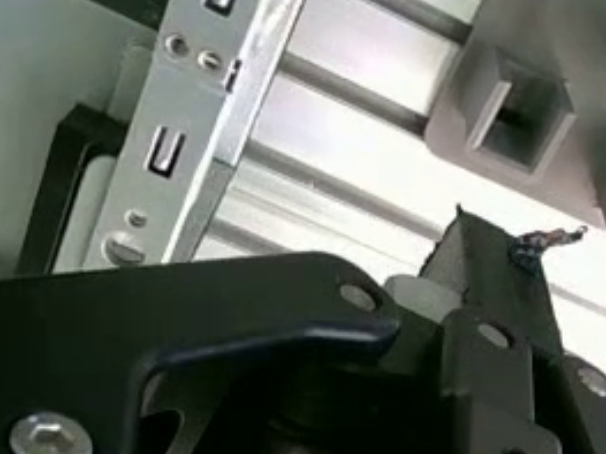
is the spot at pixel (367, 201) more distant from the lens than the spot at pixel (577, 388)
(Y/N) Y
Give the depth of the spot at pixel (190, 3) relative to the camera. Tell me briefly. I'd say 7.2 inches.
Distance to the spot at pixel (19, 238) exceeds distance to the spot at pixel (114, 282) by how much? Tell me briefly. I'd say 5.2 inches.
